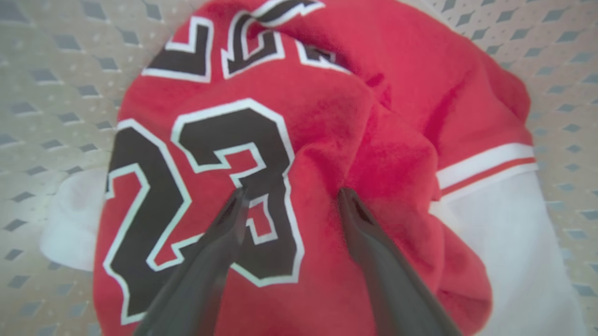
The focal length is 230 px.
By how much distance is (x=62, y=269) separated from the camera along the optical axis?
0.113m

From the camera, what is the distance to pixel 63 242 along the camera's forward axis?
0.368ft

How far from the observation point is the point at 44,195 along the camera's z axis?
0.093 m

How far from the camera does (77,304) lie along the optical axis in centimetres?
11.8
